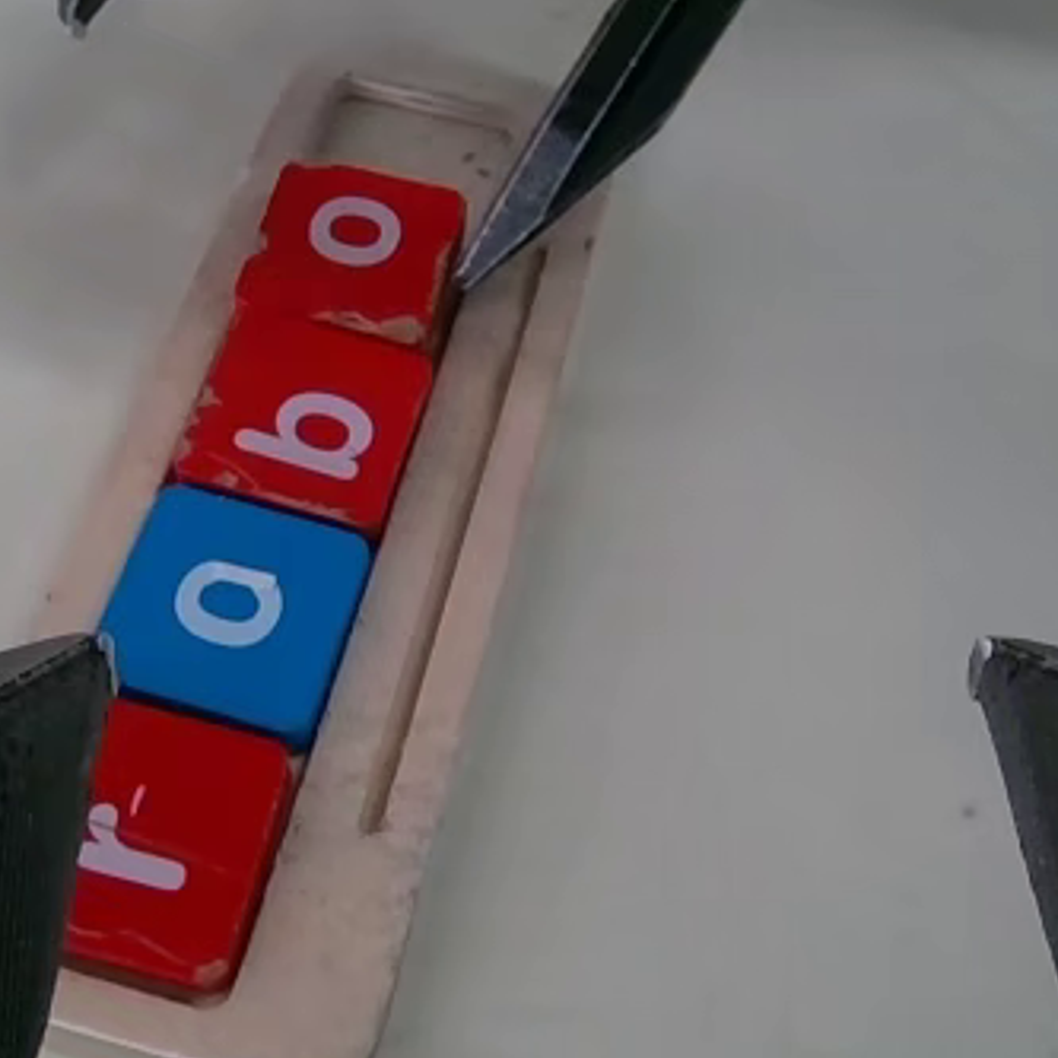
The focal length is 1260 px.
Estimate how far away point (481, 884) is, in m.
0.165
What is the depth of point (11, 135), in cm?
22.1
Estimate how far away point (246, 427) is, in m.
0.183
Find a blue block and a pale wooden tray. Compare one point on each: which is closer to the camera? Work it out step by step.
Blue block: at (230, 608), depth: about 17.0 cm
Pale wooden tray: at (293, 1030), depth: about 15.0 cm
Compare the depths: 15.0 < 17.0
Closer: pale wooden tray
